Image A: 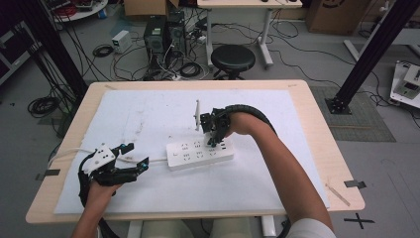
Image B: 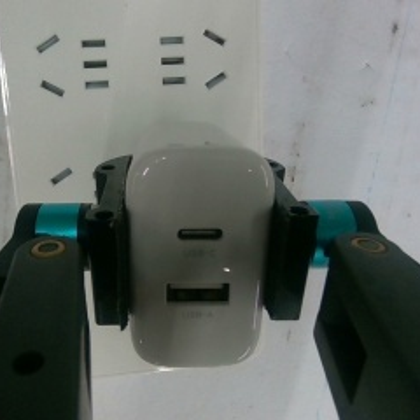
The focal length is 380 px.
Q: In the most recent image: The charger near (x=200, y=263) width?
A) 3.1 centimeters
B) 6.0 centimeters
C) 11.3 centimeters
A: A
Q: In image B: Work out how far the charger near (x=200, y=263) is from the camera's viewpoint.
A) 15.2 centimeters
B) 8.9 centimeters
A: B
